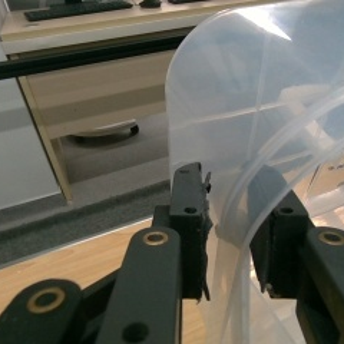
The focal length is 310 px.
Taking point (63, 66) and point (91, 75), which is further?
point (91, 75)

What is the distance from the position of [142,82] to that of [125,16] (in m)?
0.259

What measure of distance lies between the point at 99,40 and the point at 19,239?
33.76 inches

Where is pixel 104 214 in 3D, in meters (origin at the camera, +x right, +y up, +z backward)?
(-0.299, -0.187, -1.401)

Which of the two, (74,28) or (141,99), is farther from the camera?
(141,99)

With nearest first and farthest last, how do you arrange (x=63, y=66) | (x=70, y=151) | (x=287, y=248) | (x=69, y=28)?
(x=287, y=248) → (x=63, y=66) → (x=69, y=28) → (x=70, y=151)

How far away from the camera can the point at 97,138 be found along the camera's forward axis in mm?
1972

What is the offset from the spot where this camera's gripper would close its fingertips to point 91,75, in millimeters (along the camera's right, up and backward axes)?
(-336, 390, -1140)

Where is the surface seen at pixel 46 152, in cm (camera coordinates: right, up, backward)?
(-52.3, 8.1, -133.9)

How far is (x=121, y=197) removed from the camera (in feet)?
4.883

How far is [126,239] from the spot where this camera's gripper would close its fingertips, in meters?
0.340

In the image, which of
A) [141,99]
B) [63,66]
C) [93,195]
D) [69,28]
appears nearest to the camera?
[63,66]

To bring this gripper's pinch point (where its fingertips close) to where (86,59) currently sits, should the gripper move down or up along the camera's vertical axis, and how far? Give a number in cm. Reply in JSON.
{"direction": "up", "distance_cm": 32.9}

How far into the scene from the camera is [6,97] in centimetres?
117.2

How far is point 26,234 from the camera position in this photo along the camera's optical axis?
4.406ft

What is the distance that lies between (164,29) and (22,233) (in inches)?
40.16

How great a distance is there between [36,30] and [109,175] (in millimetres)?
748

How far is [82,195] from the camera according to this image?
1.520 metres

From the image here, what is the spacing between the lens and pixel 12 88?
3.818ft

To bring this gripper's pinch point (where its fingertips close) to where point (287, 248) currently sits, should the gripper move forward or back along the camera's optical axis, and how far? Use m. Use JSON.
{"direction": "back", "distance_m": 0.034}

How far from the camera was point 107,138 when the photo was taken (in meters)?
1.963

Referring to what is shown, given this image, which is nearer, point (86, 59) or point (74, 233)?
point (86, 59)

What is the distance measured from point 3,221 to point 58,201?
0.238 meters

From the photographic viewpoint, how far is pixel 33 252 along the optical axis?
1253 mm

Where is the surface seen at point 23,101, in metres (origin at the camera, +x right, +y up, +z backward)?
(-0.553, 0.266, -1.198)

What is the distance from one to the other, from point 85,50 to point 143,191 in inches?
29.77

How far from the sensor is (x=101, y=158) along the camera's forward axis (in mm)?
1786
